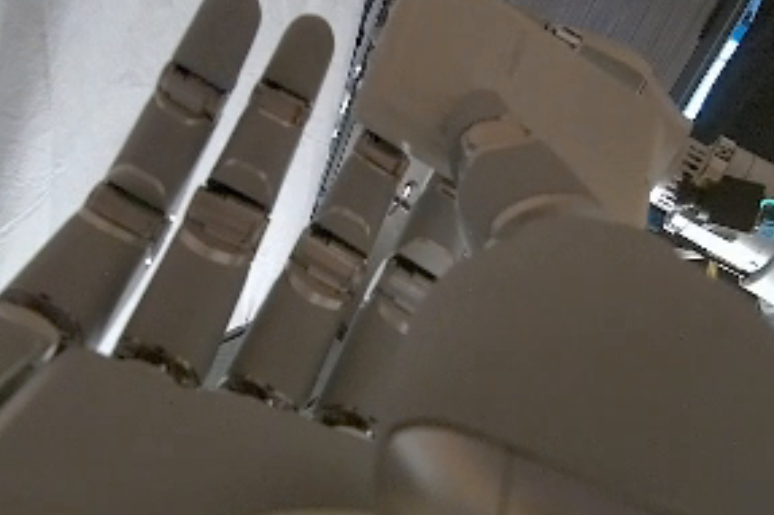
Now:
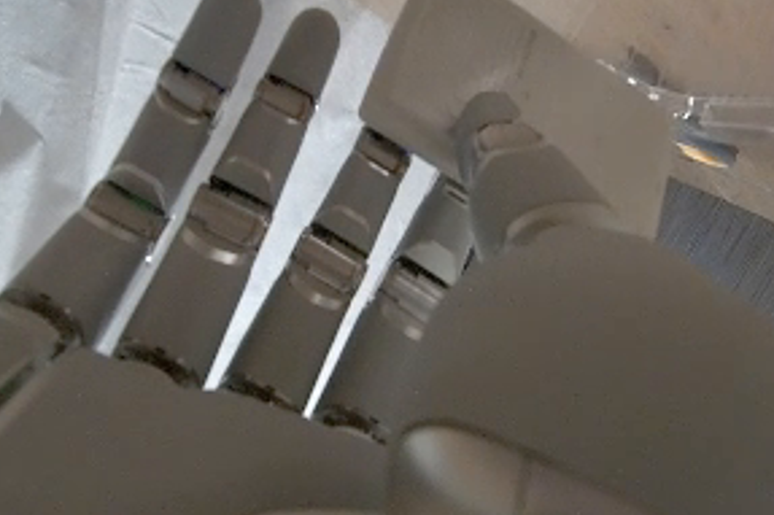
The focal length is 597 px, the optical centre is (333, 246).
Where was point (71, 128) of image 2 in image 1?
out of view
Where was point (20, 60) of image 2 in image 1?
out of view
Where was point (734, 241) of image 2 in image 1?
out of view
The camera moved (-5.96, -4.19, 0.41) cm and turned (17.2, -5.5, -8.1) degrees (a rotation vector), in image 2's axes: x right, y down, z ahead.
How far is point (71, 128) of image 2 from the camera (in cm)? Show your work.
Same point in image 1: out of view, so can't triangulate
Depth by eye ≈ 54.5 cm
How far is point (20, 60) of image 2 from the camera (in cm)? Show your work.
Same point in image 1: out of view, so can't triangulate
Depth by eye ≈ 49.5 cm
